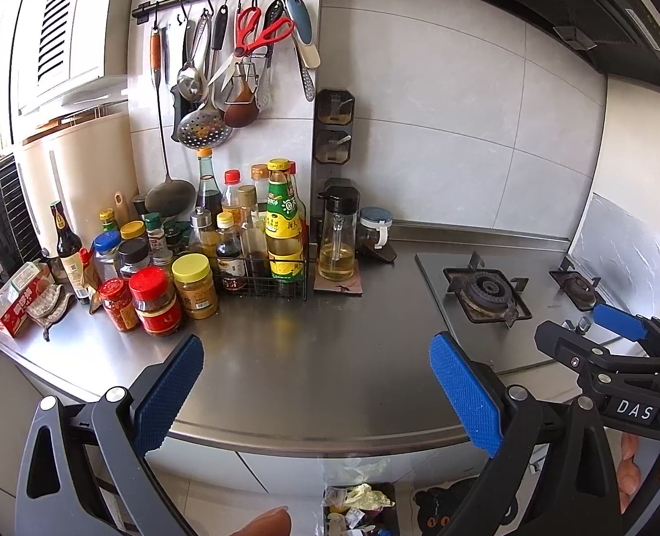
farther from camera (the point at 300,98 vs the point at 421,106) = point at 421,106
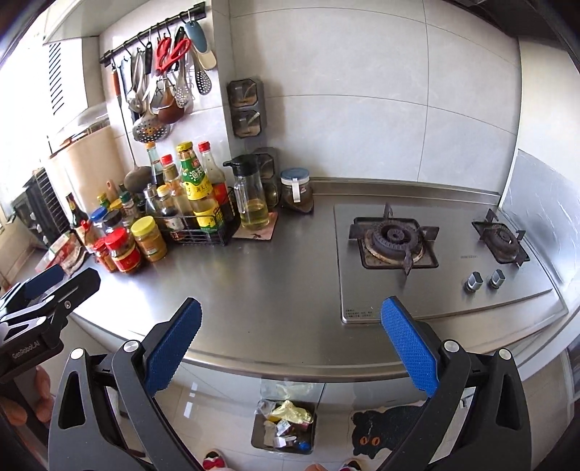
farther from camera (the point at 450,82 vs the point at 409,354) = point at 450,82
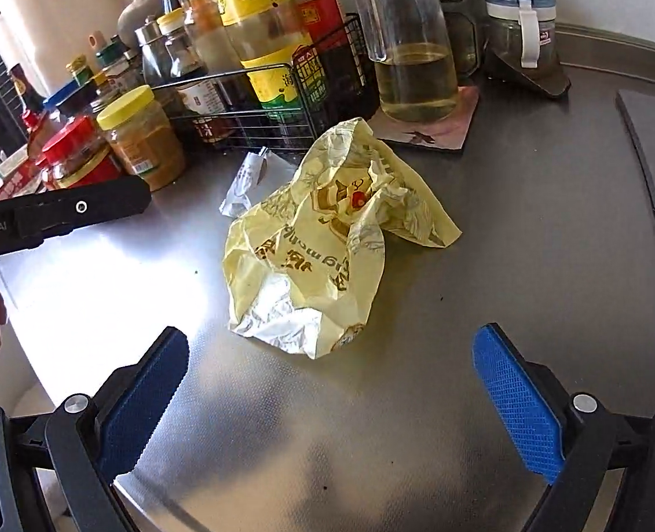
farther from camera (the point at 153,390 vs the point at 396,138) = point at 396,138
